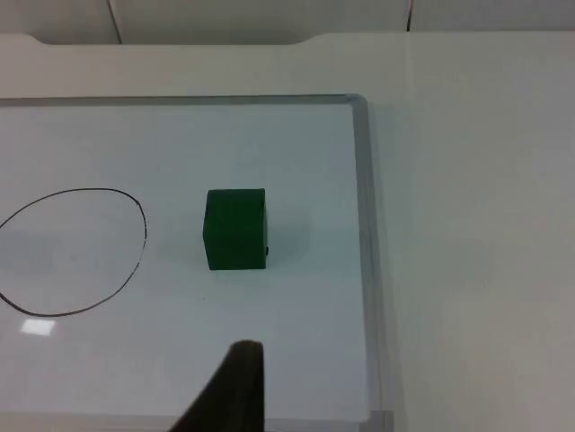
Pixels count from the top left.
distance from camera to the green cube @ (235, 228) ... 440 mm.
the surface at (500, 165) depth value ... 550 mm.
the circle @ (67, 253) camera depth ... 496 mm.
the surface at (166, 111) farther than the surface at (275, 271) by ... 157 mm.
